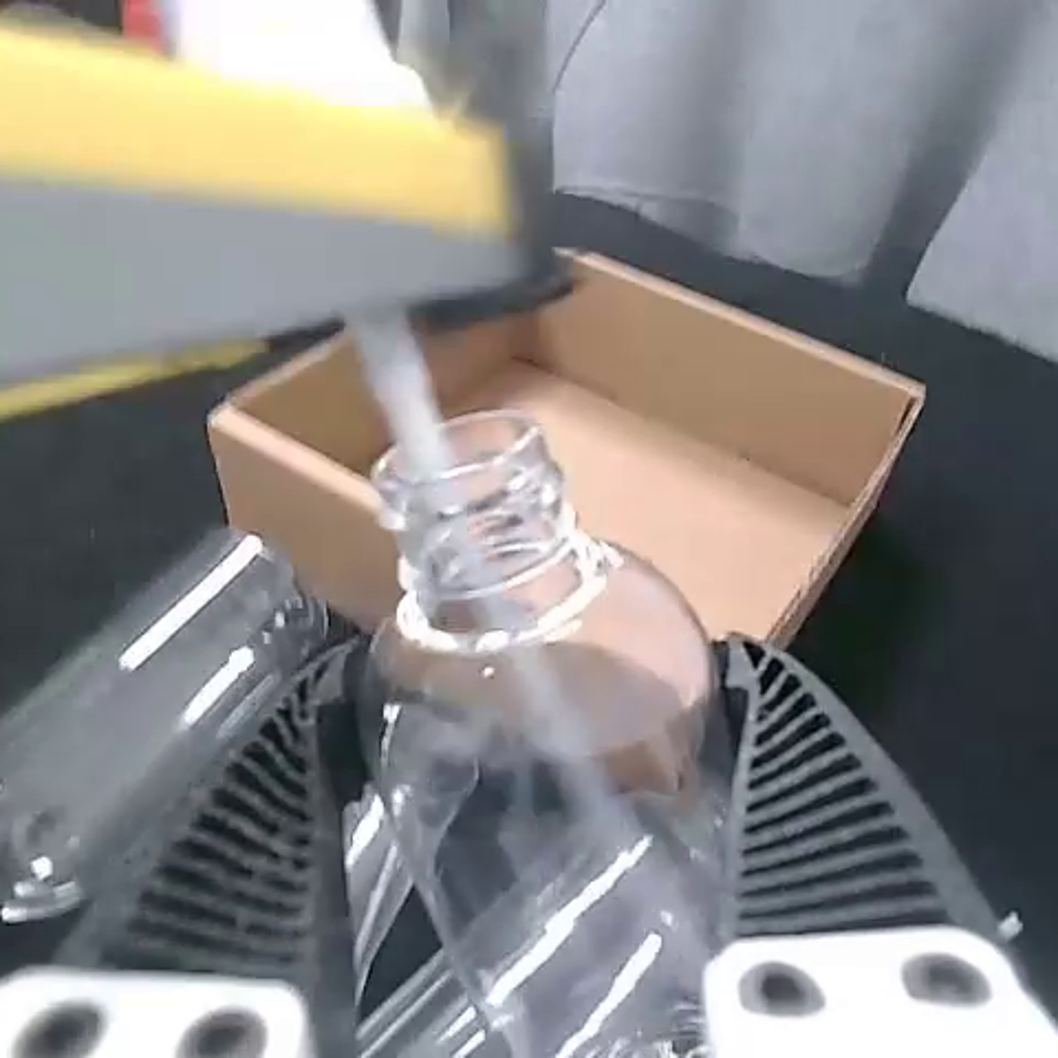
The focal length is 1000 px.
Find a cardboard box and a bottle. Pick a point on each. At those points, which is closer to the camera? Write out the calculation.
Cardboard box: pixel (728, 446), depth: about 35.2 cm
Bottle: pixel (545, 739), depth: about 10.9 cm
Compare the depths: 10.9 < 35.2
Answer: bottle
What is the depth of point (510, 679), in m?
0.108
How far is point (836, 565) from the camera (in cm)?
30.0
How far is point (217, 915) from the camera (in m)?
0.088
